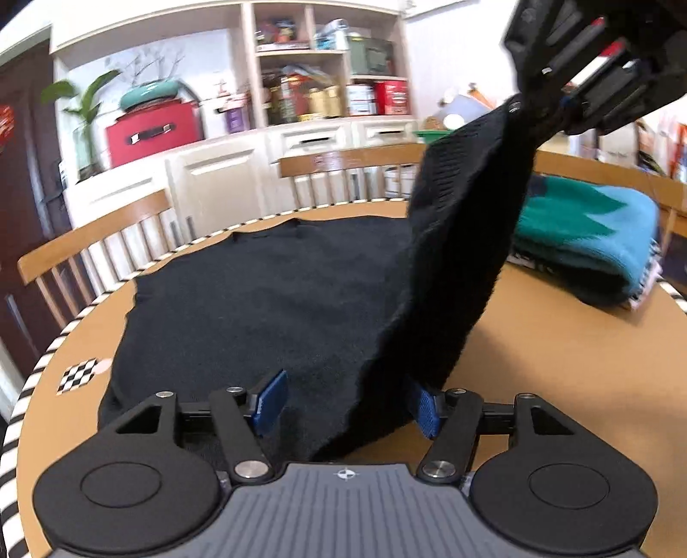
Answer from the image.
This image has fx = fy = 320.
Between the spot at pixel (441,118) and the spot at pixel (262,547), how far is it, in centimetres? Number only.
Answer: 132.3
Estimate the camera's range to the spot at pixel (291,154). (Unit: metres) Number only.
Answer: 1.277
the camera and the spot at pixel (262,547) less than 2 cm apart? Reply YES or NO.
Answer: NO
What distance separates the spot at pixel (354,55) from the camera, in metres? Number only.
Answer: 1.272
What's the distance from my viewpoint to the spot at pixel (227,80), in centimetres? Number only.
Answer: 119.4
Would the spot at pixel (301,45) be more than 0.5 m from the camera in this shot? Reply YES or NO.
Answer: YES
